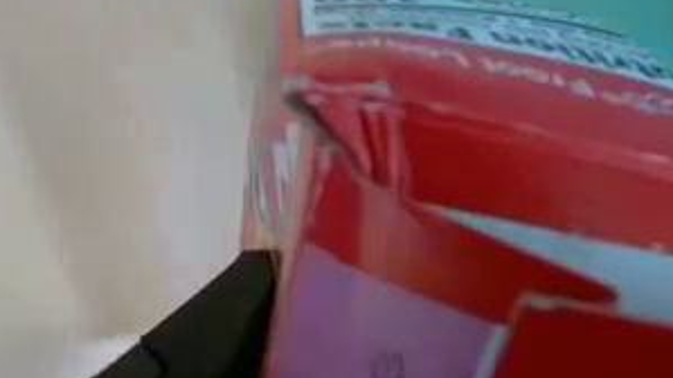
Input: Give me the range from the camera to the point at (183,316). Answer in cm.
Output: Approx. 8.1 cm
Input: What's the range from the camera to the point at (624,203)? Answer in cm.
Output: Approx. 5.3 cm
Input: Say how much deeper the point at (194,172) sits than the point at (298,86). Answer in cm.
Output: Approx. 24.5 cm
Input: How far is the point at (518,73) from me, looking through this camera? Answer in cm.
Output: Approx. 6.8 cm
